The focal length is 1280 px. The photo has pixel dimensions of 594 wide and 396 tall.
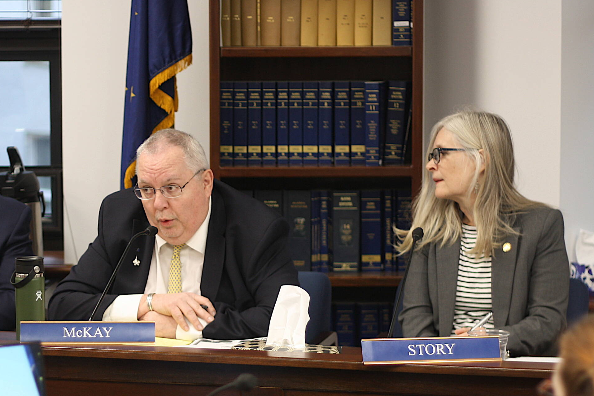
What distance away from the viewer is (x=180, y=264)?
13.7ft

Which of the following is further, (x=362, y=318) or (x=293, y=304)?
(x=362, y=318)

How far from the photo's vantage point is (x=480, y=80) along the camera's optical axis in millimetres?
5647

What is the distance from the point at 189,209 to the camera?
13.3ft

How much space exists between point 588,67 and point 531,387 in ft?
8.02

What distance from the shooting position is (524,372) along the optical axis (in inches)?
95.2

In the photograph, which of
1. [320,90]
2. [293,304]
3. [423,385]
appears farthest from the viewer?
[320,90]

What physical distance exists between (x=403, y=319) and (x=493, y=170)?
0.56m

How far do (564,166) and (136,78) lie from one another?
6.28ft

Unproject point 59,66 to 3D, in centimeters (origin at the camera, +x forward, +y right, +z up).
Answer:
(684, -127, 70)

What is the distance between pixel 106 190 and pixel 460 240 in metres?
2.56

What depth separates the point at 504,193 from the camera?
13.4 feet

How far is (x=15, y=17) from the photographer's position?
6736 millimetres

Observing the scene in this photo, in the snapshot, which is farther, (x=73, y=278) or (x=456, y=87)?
(x=456, y=87)

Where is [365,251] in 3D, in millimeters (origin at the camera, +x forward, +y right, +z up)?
(5690, 304, -238)

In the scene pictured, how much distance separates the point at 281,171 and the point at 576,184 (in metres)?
1.41

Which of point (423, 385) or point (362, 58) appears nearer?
point (423, 385)

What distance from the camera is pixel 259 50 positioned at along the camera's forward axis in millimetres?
5521

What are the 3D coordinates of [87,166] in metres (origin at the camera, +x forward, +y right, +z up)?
(6.22, -1.02, 0.15)

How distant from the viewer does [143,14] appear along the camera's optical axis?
5.49 metres

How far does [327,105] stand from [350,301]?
98 centimetres

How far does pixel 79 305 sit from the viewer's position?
387 centimetres

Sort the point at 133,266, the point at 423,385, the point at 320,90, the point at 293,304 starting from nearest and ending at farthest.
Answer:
the point at 423,385 → the point at 293,304 → the point at 133,266 → the point at 320,90
